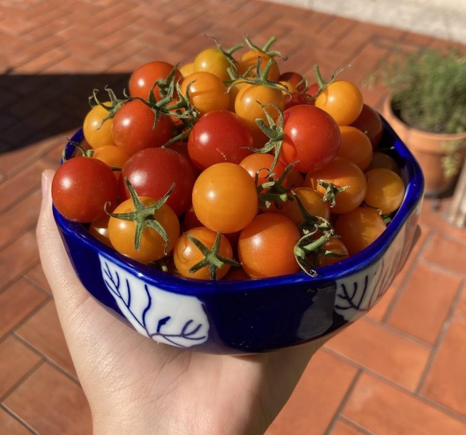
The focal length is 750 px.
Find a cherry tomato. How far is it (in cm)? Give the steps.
Position in the image: (159, 177)
Edge pixels: (124, 165), (192, 188)
Apparent span = √((192 − 124)² + (188 − 165)²) = 72 px
True span ≈ 2.9 cm
Depth = focal length × true span ÷ apparent span = 750 × 2.9 ÷ 72 = 30.2 cm
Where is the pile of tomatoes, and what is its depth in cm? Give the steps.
Position in the image: (230, 169)
Edge pixels: (62, 164), (396, 172)
Apparent span = √((396 − 62)² + (172 − 164)²) = 334 px
True span ≈ 13.8 cm
Depth = focal length × true span ÷ apparent span = 750 × 13.8 ÷ 334 = 31.0 cm
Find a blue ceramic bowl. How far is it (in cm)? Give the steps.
Position in the image: (247, 300)
Edge pixels: (95, 297), (403, 263)
Apparent span = √((403 − 95)² + (297 − 263)²) = 310 px
True span ≈ 12.2 cm
Depth = focal length × true span ÷ apparent span = 750 × 12.2 ÷ 310 = 29.5 cm
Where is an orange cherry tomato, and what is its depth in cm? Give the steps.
Position in the image: (148, 233)
Edge pixels: (108, 234), (179, 231)
Apparent span = √((179 − 108)² + (234 − 231)²) = 71 px
True span ≈ 2.8 cm
Depth = focal length × true span ÷ apparent span = 750 × 2.8 ÷ 71 = 29.6 cm
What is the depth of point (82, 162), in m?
0.31
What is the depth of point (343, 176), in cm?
31.1
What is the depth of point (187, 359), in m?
0.38
